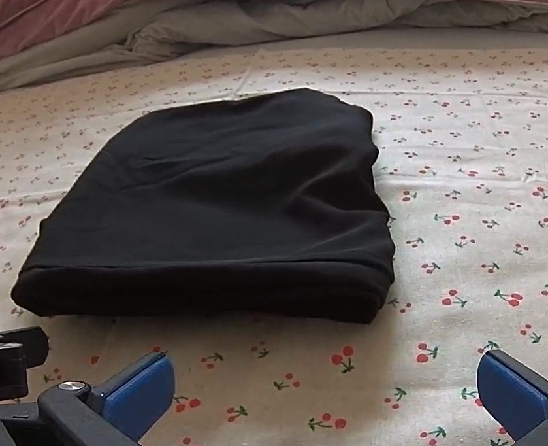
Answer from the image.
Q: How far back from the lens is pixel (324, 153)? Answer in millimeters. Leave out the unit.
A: 369
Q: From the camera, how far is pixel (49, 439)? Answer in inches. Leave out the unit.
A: 3.1
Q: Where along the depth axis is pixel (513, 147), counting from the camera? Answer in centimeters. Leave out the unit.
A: 41.3
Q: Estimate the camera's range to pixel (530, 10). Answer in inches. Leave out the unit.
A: 24.4
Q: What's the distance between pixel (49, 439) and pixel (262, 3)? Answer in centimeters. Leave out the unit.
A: 73.7
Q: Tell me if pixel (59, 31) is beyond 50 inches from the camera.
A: No
